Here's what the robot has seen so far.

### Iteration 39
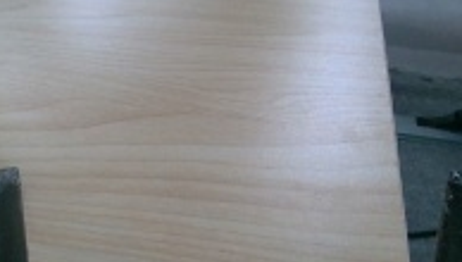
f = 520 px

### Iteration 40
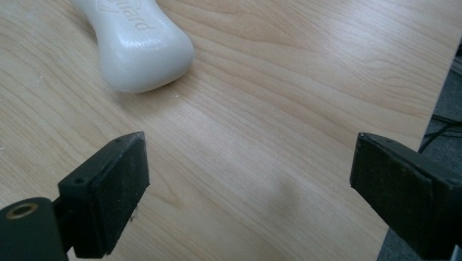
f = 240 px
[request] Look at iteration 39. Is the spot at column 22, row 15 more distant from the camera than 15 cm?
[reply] yes

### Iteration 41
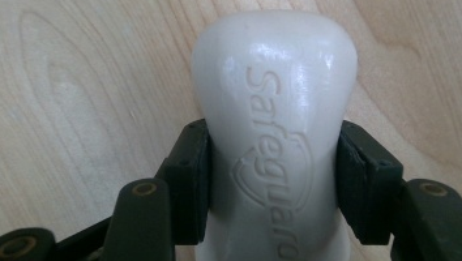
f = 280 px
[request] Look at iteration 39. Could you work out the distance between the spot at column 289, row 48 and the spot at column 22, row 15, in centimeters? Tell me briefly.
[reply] Looks like 15.9 cm.
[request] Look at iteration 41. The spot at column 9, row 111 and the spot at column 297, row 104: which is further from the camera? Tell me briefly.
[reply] Farther: the spot at column 9, row 111
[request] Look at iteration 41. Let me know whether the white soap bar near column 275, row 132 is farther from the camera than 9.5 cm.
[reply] no
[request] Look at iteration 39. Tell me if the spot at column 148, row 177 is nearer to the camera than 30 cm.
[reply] yes
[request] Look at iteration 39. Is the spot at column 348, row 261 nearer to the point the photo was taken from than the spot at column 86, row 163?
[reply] yes
